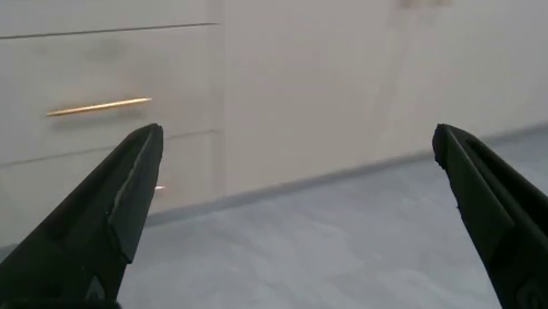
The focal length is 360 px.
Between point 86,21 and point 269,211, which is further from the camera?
point 269,211

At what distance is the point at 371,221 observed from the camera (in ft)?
3.590

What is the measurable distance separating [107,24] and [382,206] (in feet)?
3.017

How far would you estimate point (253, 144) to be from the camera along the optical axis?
84.0cm

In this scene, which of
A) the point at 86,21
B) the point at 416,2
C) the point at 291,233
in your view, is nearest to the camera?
the point at 86,21

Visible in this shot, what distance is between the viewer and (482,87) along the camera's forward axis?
41.16 inches

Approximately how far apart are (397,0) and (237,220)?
69.2 cm

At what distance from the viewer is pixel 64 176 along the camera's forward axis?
70.0 centimetres

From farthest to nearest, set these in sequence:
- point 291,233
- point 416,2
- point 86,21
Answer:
point 291,233 > point 416,2 > point 86,21

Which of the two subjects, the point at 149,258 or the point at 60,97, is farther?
the point at 149,258

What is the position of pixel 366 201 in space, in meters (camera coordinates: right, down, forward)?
(0.294, 0.148, 1.149)

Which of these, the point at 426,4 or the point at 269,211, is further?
the point at 269,211

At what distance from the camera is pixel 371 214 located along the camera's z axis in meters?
1.115

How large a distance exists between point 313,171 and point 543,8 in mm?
729

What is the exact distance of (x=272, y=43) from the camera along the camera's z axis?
67.8 cm

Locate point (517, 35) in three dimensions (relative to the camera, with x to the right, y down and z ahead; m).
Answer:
(0.653, -0.318, 0.945)

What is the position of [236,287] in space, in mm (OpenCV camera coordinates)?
(-93, 328, 902)

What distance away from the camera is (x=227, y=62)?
0.667 m

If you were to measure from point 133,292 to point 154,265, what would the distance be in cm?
8.0

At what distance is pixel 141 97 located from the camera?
647 mm

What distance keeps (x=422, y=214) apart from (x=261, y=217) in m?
0.511

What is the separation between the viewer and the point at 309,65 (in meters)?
0.745

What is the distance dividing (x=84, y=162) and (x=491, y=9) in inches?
38.09
